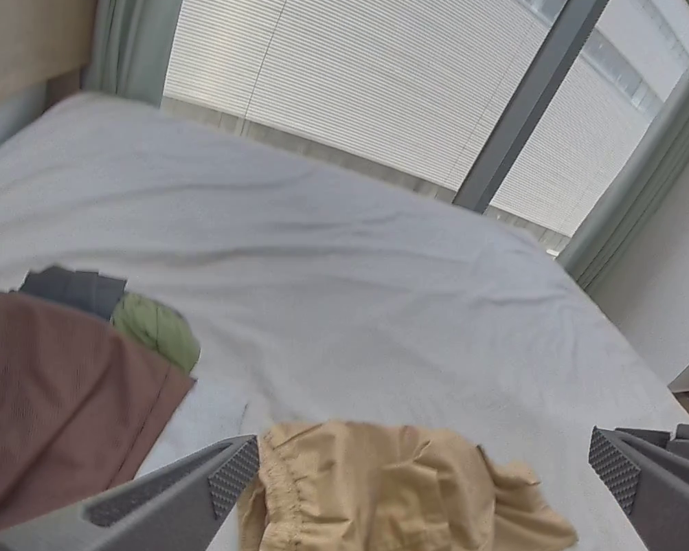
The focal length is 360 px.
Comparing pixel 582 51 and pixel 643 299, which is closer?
pixel 582 51

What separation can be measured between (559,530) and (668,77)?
2.117 metres

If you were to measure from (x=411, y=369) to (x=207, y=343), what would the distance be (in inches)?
12.94

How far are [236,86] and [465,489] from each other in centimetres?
131.6

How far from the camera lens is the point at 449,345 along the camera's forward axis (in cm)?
67.6

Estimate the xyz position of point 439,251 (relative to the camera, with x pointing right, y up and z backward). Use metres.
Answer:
(0.282, 0.073, -1.029)

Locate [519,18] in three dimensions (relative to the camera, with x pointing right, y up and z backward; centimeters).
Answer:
(67.4, 106.1, -112.8)

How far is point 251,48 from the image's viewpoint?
1.089 meters

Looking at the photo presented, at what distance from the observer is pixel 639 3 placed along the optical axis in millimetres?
988

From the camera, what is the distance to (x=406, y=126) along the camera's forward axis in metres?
1.374

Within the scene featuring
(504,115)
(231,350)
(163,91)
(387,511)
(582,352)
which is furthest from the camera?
(504,115)

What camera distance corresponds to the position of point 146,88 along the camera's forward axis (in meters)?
1.021

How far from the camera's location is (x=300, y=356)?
53.6 centimetres

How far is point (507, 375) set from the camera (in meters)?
0.665

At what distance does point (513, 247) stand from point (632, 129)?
3.340 feet

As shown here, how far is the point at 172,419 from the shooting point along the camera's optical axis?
1.181 feet

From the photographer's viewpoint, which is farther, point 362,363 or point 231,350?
point 362,363

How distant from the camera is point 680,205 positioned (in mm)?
1424

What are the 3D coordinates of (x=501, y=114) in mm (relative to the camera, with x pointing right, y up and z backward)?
(680, 728, -1395)

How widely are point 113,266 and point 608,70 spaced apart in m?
1.915

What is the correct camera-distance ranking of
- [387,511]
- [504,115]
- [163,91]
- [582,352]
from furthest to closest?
[504,115], [163,91], [582,352], [387,511]

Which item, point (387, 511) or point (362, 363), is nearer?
point (387, 511)

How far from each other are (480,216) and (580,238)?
681 mm
